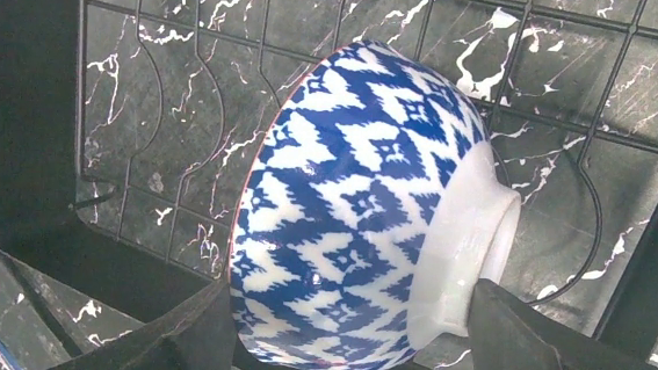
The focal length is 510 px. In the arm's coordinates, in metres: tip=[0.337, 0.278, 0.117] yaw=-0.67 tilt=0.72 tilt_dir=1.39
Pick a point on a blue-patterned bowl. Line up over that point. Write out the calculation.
Blue-patterned bowl: at (376, 217)
Going straight down, the gripper lands at: (335, 281)
Error right in the image ≈ 0.019 m
Error up in the image ≈ 0.026 m
Image right, in the arm's axes = (cos(yaw), sin(yaw)) = (cos(-0.67), sin(-0.67)) = (0.784, -0.621)
Image up, in the arm's axes = (-sin(yaw), cos(yaw)) = (0.621, 0.784)
Move = error right × image right + error up × image up = 0.019 × (0.784, -0.621) + 0.026 × (0.621, 0.784) = (0.031, 0.009) m
Target = tip + move = (0.337, 0.278) + (0.031, 0.009) = (0.368, 0.287) m
Length of the move = √(0.031² + 0.009²) = 0.032 m
Lined up already (within 0.02 m)? 0.032 ≥ 0.02, so no
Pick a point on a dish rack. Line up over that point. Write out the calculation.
Dish rack: at (76, 231)
Going straight down, the gripper lands at: (335, 281)
Error right in the image ≈ -0.189 m
Error up in the image ≈ -0.021 m (measured parallel to the ground, though from here the point appears above the landing spot)
Image right, in the arm's axes = (cos(yaw), sin(yaw)) = (cos(-0.67), sin(-0.67)) = (0.784, -0.621)
Image up, in the arm's axes = (-sin(yaw), cos(yaw)) = (0.621, 0.784)
Move = error right × image right + error up × image up = -0.189 × (0.784, -0.621) + (-0.021) × (0.621, 0.784) = (-0.161, 0.101) m
Target = tip + move = (0.337, 0.278) + (-0.161, 0.101) = (0.176, 0.379) m
Length of the move = √((-0.161)² + 0.101²) = 0.190 m
Lined up already (within 0.02 m)? 0.190 ≥ 0.02, so no
